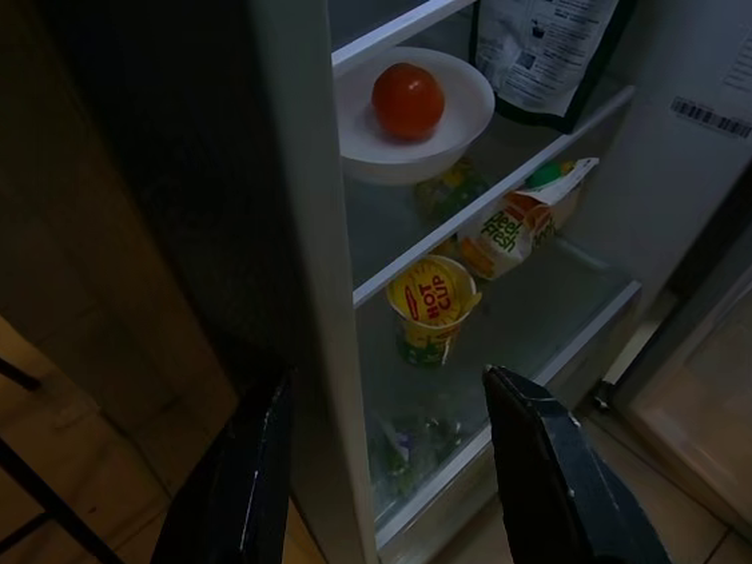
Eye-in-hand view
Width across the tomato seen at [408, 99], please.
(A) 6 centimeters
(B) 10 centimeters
A
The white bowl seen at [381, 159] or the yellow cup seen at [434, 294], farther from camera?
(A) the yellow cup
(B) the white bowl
A
